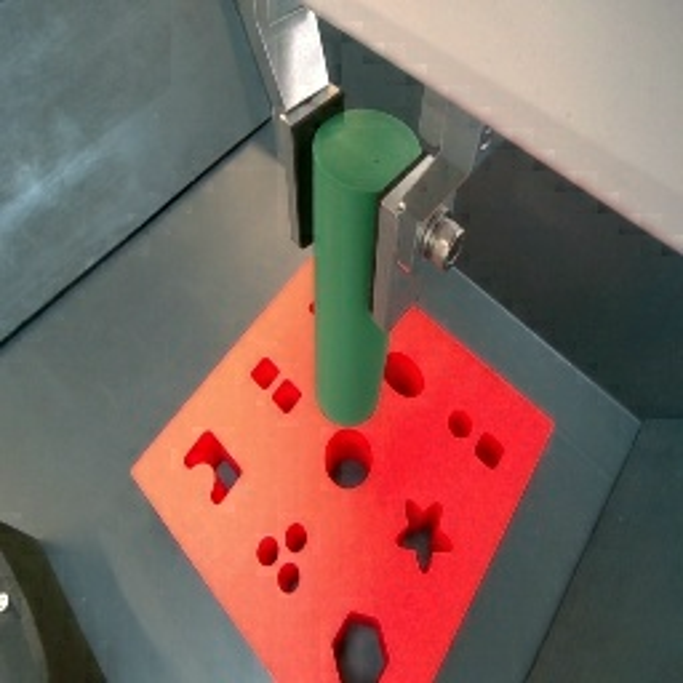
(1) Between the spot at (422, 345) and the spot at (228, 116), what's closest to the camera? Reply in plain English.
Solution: Between the spot at (422, 345) and the spot at (228, 116), the one more in the foreground is the spot at (422, 345).
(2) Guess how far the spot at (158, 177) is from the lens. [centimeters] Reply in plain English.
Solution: The range from the camera to the spot at (158, 177) is 48.4 cm.
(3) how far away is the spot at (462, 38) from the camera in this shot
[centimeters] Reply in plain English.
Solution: From where the picture was taken, the spot at (462, 38) is about 7.0 cm away.
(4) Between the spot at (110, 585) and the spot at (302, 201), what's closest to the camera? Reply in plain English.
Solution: For the spot at (110, 585) versus the spot at (302, 201), closer to the camera is the spot at (302, 201).
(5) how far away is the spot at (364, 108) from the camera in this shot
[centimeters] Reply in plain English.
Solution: The spot at (364, 108) appears at a camera distance of 45.0 cm.
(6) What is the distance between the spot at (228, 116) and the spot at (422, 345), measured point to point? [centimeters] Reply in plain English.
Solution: distance from the spot at (228, 116) to the spot at (422, 345) is roughly 34.8 cm
